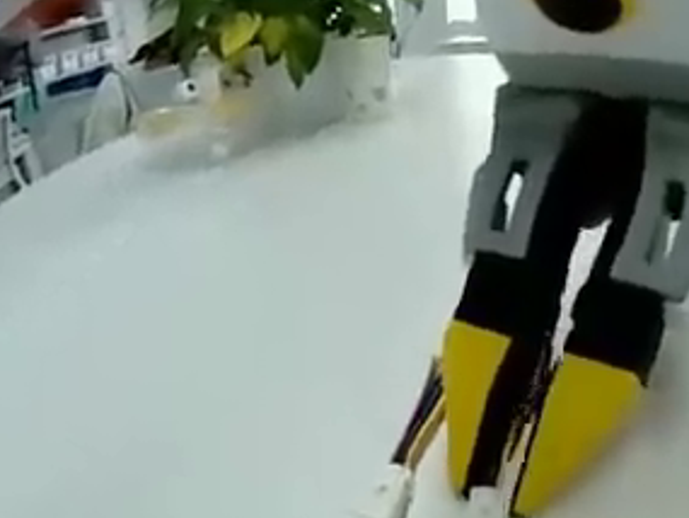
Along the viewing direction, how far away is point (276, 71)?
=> About 59.8 cm
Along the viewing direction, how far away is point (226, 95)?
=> About 60.9 cm
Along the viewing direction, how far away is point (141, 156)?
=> About 78.5 cm
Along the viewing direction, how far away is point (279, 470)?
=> About 16.1 cm
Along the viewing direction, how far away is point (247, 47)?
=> About 55.8 cm
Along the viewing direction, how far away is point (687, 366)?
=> About 16.3 cm
